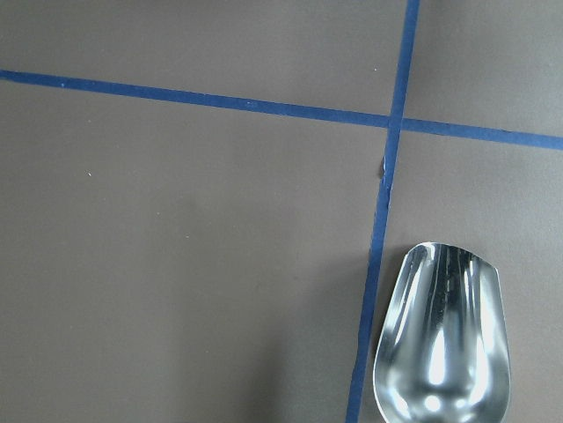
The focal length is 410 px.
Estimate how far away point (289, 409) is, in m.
0.337
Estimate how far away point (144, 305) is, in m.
0.347
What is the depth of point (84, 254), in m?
0.351
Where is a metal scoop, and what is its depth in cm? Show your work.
Location: (442, 366)
Opposite edges: (382, 332), (505, 332)
Span in the image = 505 − 382 = 123 px
Real span ≈ 9.3 cm
Depth = focal length × real span / span in the image = 410 × 9.3 / 123 = 31.0 cm
